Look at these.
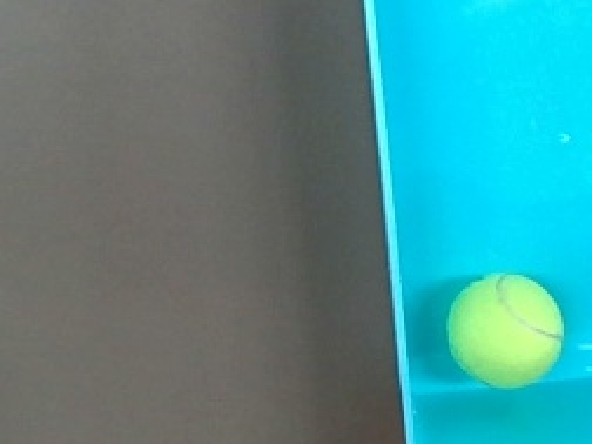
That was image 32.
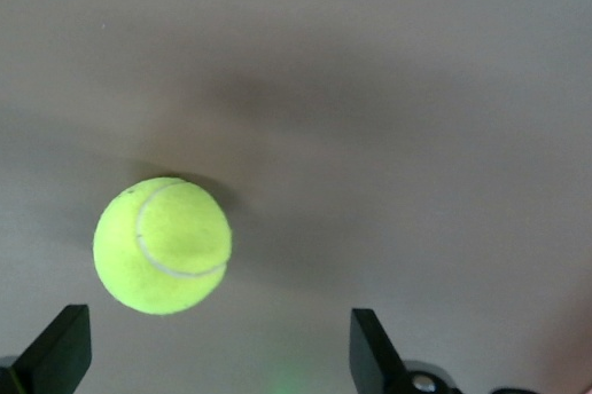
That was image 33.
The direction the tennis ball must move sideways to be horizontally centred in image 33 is right.
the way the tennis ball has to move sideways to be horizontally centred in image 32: left.
